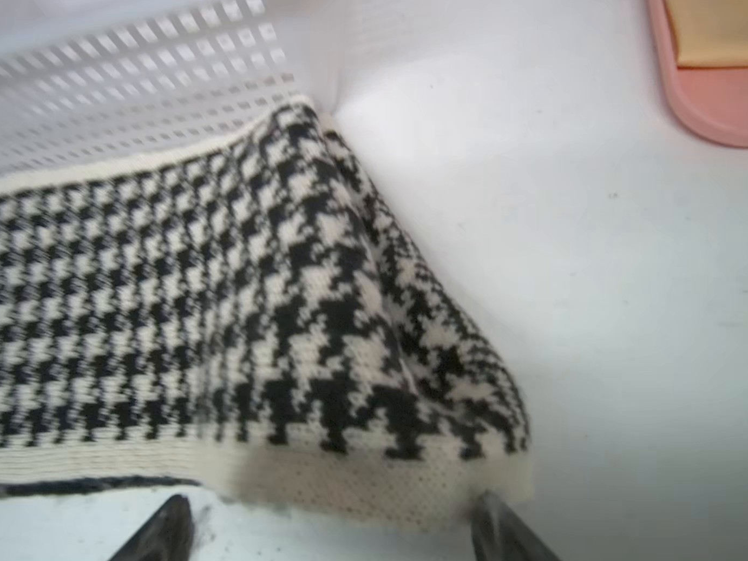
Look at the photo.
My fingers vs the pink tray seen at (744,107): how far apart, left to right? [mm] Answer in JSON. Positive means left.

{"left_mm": -211}

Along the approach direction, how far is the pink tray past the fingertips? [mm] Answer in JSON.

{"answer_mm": 147}

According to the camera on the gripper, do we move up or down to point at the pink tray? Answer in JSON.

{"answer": "up"}

